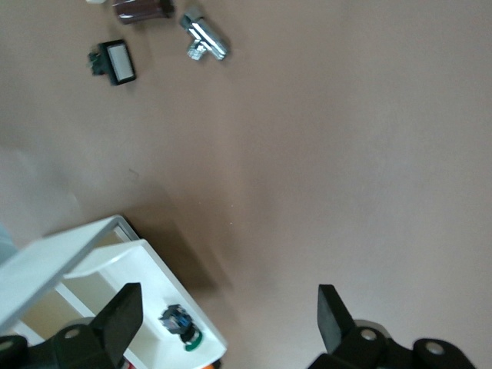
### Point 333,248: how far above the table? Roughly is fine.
0.00 m

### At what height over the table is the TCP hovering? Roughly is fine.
0.24 m

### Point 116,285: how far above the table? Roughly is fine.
0.09 m

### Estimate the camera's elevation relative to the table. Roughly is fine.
0.33 m

